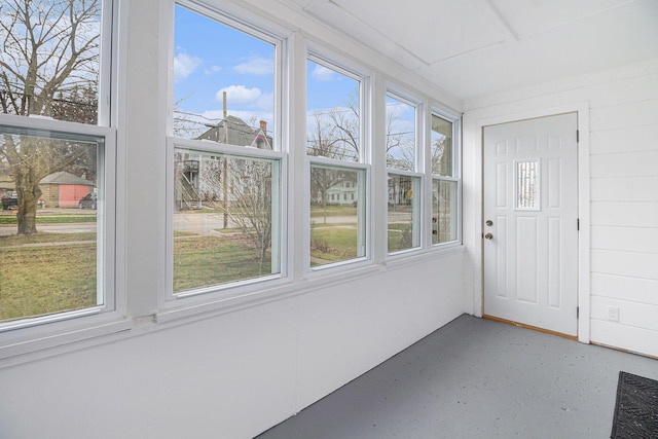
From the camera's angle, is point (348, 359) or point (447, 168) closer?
point (348, 359)

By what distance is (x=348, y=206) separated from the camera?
2.39 meters

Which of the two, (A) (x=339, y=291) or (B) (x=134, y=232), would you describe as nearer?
(B) (x=134, y=232)

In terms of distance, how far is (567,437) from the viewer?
177cm

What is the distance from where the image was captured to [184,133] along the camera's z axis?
156cm

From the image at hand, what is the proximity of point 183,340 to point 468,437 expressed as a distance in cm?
162

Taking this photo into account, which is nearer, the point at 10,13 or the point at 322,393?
the point at 10,13

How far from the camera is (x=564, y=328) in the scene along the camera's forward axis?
10.1ft

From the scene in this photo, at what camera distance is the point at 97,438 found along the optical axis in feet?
4.06

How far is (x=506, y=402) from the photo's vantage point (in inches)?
81.8

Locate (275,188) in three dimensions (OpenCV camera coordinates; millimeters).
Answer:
(-327, -187, 1923)

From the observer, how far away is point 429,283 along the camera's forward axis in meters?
3.13

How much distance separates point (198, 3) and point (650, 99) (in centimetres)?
348

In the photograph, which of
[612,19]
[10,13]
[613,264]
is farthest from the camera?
[613,264]

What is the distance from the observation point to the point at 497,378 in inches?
92.6

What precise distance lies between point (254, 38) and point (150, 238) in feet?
4.13

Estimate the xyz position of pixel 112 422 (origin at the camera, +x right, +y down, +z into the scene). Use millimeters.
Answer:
(-865, 809, 1270)

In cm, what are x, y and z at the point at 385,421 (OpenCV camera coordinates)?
(34, 121, 190)

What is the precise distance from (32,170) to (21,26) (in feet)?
1.76

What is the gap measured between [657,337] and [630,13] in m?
2.50

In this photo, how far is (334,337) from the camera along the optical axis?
217 cm

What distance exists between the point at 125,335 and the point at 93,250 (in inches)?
14.8

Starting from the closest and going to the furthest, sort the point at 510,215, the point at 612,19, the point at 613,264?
the point at 612,19
the point at 613,264
the point at 510,215
